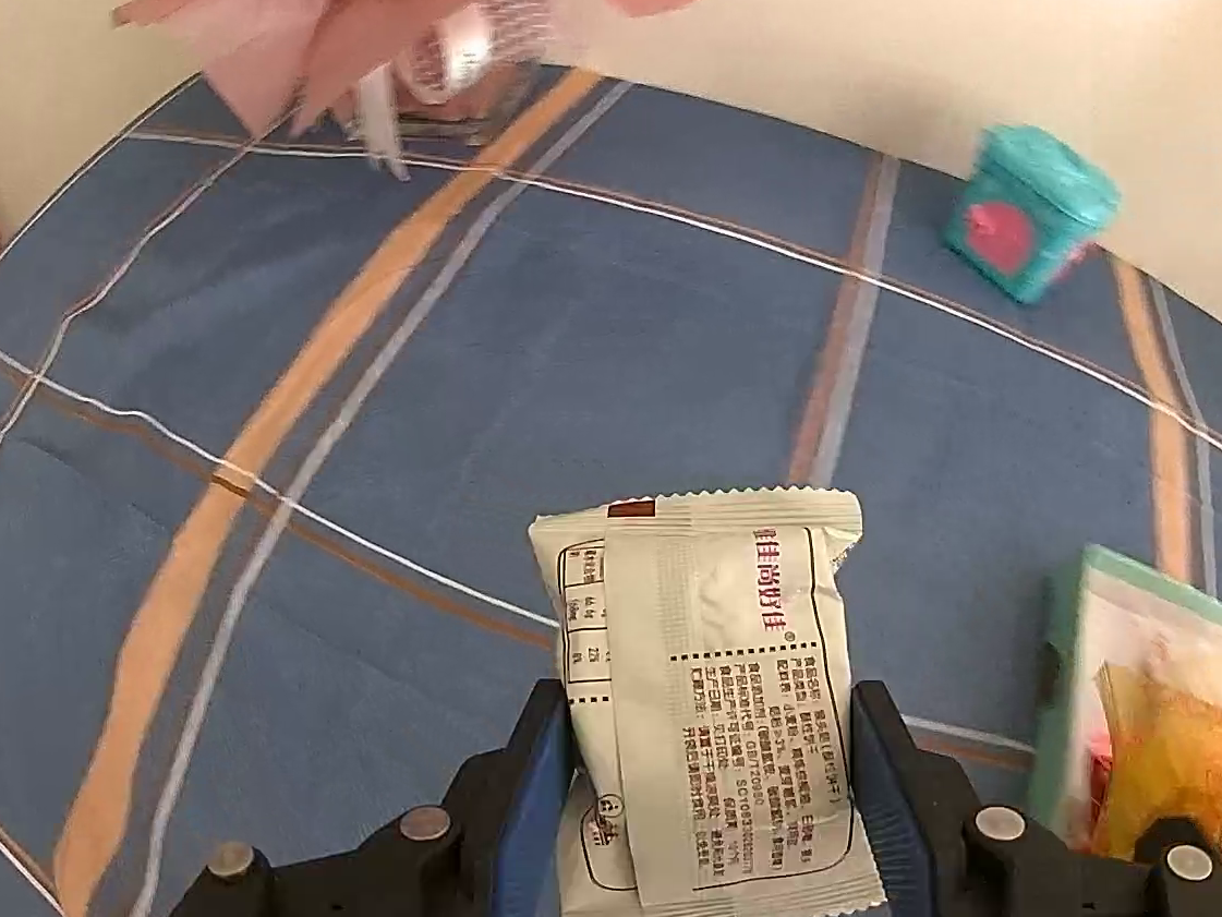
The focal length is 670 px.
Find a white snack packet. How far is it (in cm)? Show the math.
Position in the image: (716, 601)
Edge pixels: (576, 730), (845, 708)
Apparent span = √((845 − 576)² + (730 − 708)²) = 270 px
Actual span ≈ 4.6 cm
Distance from the camera = focal length × actual span / apparent span = 670 × 4.6 / 270 = 11.4 cm
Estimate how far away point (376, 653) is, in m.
0.21
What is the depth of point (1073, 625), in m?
0.24
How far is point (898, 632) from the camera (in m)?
0.25
